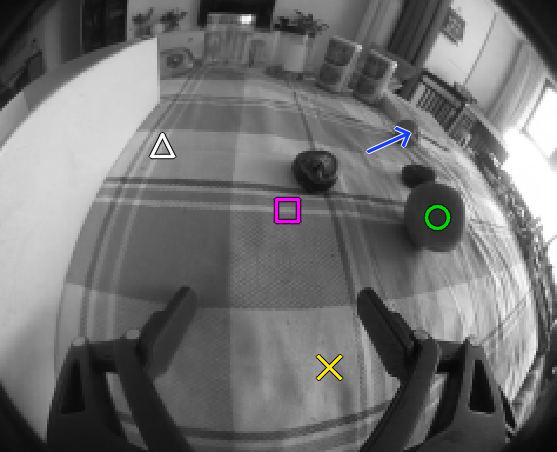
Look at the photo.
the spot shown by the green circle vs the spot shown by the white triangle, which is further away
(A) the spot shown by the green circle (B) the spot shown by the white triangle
(B) the spot shown by the white triangle
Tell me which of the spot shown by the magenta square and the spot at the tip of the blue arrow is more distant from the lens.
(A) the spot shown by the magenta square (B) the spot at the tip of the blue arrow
(B) the spot at the tip of the blue arrow
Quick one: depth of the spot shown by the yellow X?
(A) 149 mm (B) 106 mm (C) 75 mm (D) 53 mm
(B) 106 mm
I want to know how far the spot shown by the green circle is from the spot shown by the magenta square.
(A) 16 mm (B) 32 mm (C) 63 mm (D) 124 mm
(D) 124 mm
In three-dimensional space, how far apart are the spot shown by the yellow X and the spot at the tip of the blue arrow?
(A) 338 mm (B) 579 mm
(A) 338 mm
